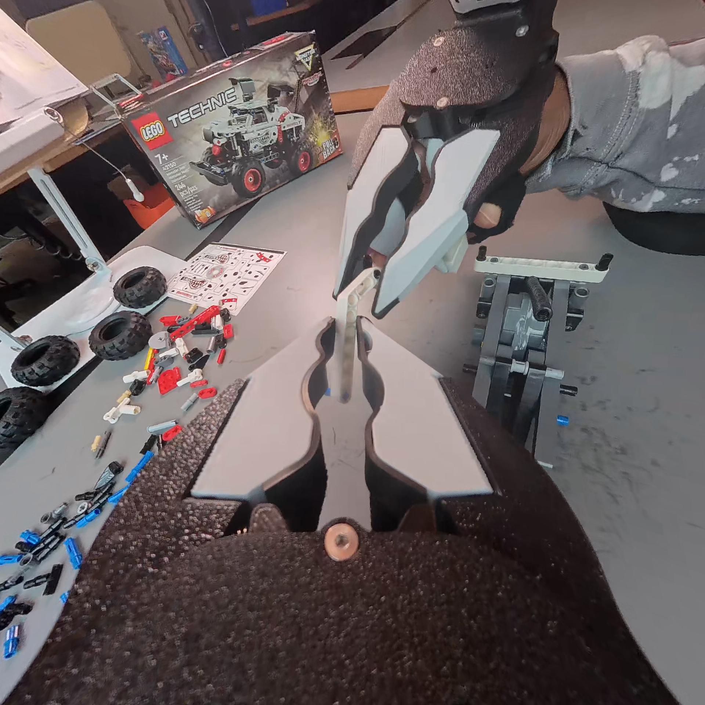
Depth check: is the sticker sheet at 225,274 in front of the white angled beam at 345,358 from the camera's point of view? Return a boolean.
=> false
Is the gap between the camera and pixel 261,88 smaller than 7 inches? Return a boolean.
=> false
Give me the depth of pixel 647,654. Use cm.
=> approx. 12.5 centimeters
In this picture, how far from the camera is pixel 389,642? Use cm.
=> approx. 4.1 centimeters
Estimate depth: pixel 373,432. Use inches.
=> approx. 3.1 inches
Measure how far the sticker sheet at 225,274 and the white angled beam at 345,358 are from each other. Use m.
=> approx. 0.278 meters
